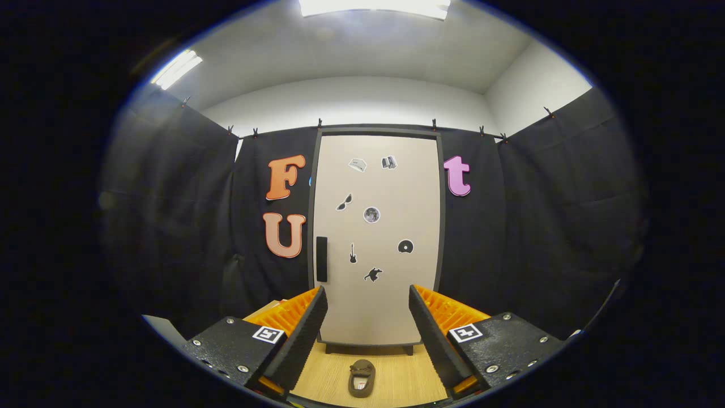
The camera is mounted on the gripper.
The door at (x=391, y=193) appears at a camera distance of 48 cm.
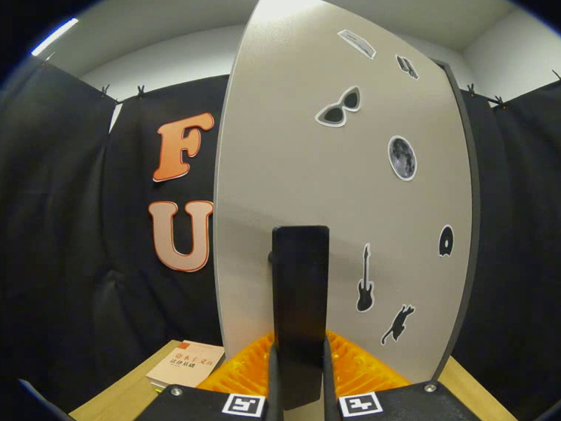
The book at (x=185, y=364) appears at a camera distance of 49 cm.
